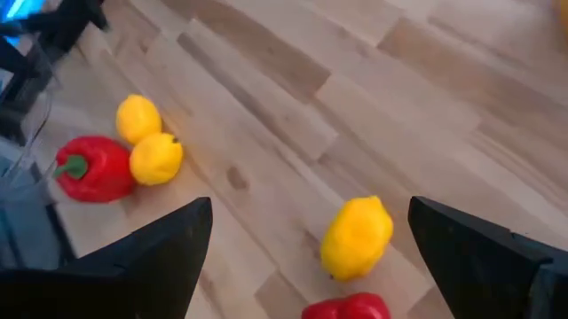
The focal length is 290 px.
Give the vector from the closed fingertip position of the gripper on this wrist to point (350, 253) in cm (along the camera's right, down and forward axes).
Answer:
(3.5, 5.1, 10.6)

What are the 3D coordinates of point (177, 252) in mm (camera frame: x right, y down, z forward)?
(-31, 25, 79)

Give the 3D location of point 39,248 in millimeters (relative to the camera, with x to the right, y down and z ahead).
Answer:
(-386, 135, 442)

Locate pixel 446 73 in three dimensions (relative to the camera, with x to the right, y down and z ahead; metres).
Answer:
(0.139, -0.077, 0.253)

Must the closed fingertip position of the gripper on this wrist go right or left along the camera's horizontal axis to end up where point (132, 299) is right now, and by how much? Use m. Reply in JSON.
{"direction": "left", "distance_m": 0.044}

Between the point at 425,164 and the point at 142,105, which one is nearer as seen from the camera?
the point at 425,164

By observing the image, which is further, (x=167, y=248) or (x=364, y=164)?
(x=364, y=164)

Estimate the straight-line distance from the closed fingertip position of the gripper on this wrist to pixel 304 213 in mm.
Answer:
176

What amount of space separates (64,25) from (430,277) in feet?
2.16

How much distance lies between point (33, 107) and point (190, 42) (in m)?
0.37

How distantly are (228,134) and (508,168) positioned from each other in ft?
0.89

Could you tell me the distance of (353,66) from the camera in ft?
0.95

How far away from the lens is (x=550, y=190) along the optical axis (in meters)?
0.21

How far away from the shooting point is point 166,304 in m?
0.07

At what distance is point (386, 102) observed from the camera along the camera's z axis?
27.0cm

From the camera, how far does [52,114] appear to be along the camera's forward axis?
0.50m

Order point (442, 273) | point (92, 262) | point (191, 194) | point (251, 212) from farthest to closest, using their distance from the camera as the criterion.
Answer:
point (191, 194) > point (251, 212) > point (442, 273) > point (92, 262)

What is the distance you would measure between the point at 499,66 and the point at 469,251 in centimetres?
22.9

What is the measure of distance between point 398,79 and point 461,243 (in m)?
0.22

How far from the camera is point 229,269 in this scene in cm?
30.4

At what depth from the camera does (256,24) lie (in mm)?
352

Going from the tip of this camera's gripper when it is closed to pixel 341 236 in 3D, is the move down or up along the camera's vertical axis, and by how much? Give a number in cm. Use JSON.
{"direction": "down", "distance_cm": 3.9}

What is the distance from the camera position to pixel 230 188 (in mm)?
322

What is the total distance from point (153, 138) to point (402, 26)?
11.29 inches

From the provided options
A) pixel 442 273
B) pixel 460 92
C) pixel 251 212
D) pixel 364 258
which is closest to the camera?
pixel 442 273

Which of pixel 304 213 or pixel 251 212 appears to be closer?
pixel 304 213

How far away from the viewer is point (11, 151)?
0.49 meters
